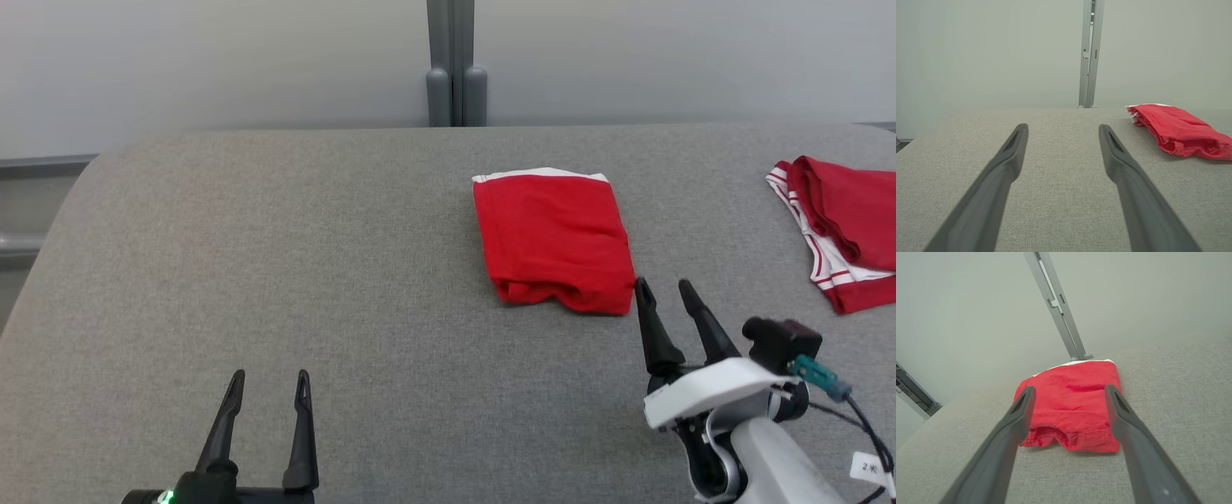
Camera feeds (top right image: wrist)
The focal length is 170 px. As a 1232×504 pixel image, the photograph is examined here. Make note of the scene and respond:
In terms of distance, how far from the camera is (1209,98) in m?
0.870

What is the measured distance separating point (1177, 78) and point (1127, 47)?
0.293 meters

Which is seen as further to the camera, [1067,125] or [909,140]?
[909,140]

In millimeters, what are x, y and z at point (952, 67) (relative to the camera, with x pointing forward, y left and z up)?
(729, 502, 265)

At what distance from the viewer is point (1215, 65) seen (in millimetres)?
783

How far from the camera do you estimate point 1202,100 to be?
2.854 feet

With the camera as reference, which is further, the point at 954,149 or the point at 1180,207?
the point at 954,149

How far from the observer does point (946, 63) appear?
28.29 inches

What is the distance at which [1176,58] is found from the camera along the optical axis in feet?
2.493

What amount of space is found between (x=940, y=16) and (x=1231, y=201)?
0.990m

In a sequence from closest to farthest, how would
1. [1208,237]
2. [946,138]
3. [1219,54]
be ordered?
[1208,237] < [946,138] < [1219,54]

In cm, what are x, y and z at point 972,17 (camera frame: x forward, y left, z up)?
(63.9, 36.6, 43.3)

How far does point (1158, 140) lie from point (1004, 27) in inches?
27.18

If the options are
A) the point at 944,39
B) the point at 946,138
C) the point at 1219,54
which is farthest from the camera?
the point at 1219,54

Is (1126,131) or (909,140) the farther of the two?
(909,140)

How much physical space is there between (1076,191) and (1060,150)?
9.5cm

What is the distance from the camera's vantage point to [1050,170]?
11.25 inches

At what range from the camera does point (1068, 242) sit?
19.9 centimetres

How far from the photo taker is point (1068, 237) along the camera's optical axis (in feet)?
0.669

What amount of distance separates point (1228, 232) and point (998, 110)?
0.527m

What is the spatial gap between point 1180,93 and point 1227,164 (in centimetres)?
65.8

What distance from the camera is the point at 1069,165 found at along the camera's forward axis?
29.4 centimetres

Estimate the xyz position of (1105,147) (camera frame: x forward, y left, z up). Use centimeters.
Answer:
(9.8, -2.4, -1.2)
